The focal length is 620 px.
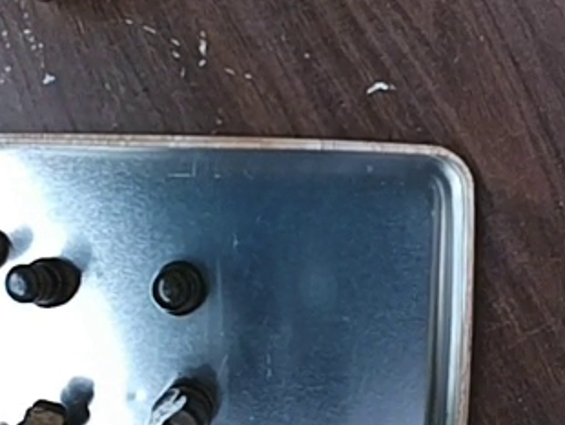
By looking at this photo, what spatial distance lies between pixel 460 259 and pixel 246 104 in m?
0.08

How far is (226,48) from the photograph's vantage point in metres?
0.19

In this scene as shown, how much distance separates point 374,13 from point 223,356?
0.12 meters

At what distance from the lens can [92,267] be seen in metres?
0.18

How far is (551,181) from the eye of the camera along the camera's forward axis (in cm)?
18.9

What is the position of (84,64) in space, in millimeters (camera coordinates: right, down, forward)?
(-62, -47, 184)

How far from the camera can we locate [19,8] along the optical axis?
0.607ft

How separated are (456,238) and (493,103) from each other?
4.7cm

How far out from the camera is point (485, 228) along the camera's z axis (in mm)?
186

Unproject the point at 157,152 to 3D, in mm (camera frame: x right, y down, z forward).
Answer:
(-37, -18, 182)

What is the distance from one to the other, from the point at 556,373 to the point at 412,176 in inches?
3.16

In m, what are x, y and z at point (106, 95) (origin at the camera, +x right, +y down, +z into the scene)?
(-0.054, -0.036, 0.184)

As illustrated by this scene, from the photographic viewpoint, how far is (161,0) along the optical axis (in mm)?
188

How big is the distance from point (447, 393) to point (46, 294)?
120 mm

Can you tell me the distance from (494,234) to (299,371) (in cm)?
7.4

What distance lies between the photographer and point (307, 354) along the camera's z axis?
17.8cm

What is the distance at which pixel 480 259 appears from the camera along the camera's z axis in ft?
0.61

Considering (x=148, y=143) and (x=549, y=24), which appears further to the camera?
(x=549, y=24)

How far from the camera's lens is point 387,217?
7.21 inches
